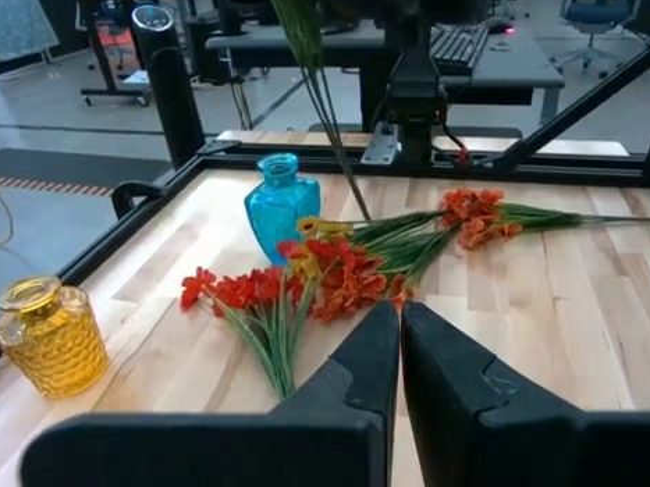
Printed on a clear overhead transparency and flipped over, which side of the yellow vase at pixel (45, 331) would the blue vase at pixel (284, 201) show up on, left or right?
Left
If a plan requires the blue vase at pixel (284, 201) to be right of the gripper in the camera view, is that requirement met?
No
Hooking the yellow vase at pixel (45, 331) and towing it leftward across the picture would take it which way, toward the centre or away from the centre?
Away from the centre
